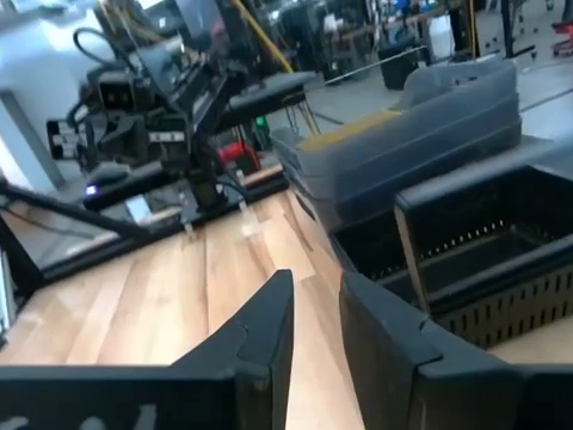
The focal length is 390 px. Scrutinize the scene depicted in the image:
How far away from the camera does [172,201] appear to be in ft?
2.82

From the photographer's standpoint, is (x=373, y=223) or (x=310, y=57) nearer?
(x=373, y=223)

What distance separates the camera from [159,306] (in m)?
0.49

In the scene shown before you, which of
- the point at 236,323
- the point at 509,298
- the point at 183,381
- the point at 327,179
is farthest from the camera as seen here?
the point at 327,179

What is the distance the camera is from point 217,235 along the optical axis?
636 mm

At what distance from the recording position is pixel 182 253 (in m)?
0.62

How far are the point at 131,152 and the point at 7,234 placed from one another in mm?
340

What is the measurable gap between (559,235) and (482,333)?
4.94 inches

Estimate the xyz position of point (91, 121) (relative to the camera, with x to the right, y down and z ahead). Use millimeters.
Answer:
(-251, -120, 494)

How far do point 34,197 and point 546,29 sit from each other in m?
5.22

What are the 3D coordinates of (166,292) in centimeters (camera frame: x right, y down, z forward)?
(-16.2, 10.4, 51.9)

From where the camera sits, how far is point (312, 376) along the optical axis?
31.7 cm

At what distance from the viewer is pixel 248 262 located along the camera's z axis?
1.722 feet

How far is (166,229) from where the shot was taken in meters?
0.70

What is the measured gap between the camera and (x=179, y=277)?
1.779 feet

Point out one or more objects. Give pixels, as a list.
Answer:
- black mesh basket [525, 250]

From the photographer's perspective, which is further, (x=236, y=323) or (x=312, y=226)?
(x=312, y=226)

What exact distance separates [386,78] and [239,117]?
3496 millimetres
